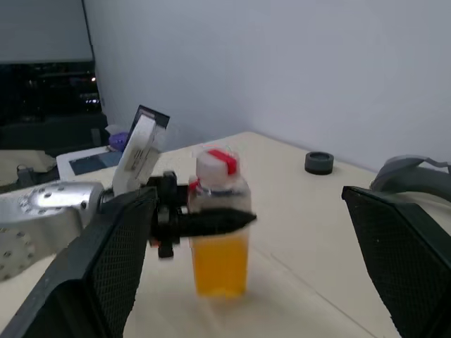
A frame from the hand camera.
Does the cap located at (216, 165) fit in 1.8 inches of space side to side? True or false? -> True.
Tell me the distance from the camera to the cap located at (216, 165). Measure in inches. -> Approximately 8.8 inches.
